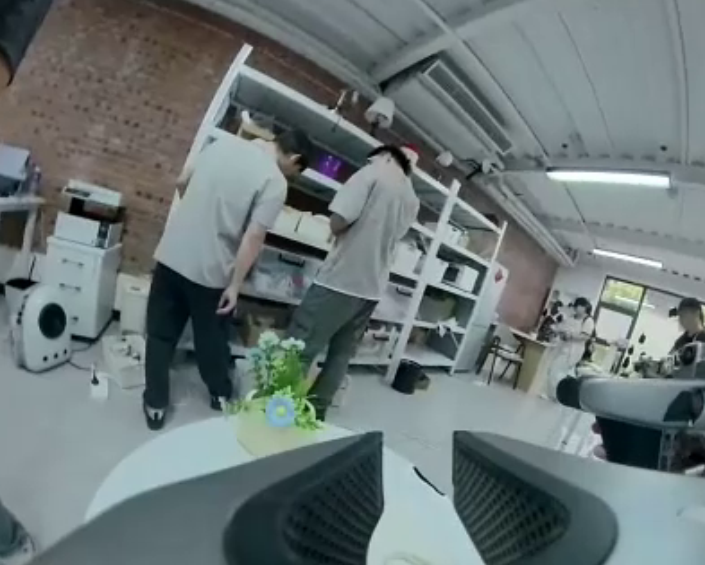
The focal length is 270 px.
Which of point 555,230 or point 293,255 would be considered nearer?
point 293,255

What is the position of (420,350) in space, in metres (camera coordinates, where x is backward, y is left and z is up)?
(-3.023, -0.778, -0.798)

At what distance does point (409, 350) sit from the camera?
9.600 ft

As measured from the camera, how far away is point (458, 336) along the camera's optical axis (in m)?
2.95

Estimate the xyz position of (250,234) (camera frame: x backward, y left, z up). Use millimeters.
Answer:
(-1153, 434, 204)

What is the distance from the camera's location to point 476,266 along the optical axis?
9.267 ft

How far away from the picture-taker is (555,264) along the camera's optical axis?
13.712ft

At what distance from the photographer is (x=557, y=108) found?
170.7 centimetres

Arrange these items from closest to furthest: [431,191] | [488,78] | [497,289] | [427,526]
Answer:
[427,526] → [488,78] → [431,191] → [497,289]

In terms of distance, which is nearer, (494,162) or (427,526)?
(427,526)

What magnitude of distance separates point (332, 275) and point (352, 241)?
0.622 ft

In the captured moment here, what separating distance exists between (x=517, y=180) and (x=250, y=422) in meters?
3.83

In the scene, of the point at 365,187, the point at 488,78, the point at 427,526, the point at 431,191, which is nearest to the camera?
the point at 427,526

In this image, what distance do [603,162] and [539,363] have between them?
2.38 metres

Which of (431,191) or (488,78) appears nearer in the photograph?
(488,78)

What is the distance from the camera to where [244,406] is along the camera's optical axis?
1.222ft

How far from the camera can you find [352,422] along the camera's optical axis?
5.241 ft

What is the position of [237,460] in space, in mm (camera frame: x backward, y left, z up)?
(-342, 173, -245)

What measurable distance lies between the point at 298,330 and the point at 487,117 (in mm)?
2430

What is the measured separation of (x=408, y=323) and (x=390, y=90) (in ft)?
7.14

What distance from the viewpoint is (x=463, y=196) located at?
10.116 ft

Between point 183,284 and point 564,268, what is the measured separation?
551.5 cm

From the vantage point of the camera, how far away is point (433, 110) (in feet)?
7.46
